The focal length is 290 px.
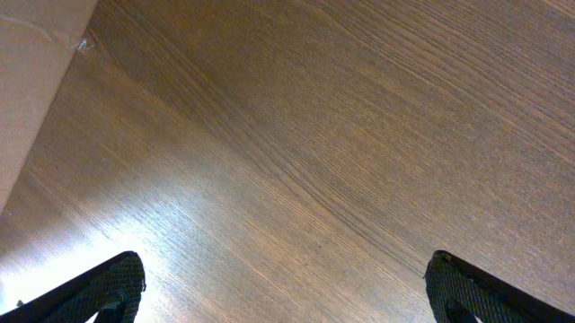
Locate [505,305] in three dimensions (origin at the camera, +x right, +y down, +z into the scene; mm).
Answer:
(47, 31, 62)

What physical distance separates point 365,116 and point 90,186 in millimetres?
366

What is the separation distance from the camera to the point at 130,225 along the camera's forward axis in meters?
0.377

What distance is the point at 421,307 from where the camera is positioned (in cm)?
29.7

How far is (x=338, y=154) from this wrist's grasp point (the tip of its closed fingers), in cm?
22.3

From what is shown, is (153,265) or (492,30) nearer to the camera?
(492,30)

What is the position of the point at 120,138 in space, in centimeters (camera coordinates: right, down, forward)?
(-21.6, -3.1, 37.3)

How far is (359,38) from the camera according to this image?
0.969 ft

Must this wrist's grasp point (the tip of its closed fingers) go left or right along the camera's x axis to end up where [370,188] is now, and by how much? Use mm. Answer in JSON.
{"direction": "right", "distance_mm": 85}

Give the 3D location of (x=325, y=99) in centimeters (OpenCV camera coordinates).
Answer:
(3.9, -6.7, 30.7)

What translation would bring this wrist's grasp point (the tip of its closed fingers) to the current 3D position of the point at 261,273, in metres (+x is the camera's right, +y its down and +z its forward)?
(-0.030, 0.095, 0.242)

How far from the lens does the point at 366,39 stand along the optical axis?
294 mm

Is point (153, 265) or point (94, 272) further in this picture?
point (153, 265)

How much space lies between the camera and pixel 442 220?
0.287 meters

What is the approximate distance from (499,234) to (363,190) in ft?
0.438

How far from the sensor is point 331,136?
30.8cm

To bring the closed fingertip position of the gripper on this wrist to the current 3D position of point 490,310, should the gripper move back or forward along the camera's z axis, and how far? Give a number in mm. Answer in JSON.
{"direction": "back", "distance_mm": 28}

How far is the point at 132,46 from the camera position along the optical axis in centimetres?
36.0

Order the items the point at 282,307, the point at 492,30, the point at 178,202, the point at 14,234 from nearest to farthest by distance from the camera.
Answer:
the point at 492,30 → the point at 282,307 → the point at 178,202 → the point at 14,234

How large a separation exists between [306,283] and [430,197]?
16.2cm

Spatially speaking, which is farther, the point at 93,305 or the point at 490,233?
the point at 490,233

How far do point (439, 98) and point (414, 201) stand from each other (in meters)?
0.104

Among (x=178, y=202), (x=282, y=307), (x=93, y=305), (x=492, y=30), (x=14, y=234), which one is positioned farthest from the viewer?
(x=14, y=234)

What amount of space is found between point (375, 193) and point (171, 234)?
25.1 cm

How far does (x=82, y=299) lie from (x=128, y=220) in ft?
1.152

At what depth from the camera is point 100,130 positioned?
380 mm

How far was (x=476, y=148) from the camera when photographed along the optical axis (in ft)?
0.906
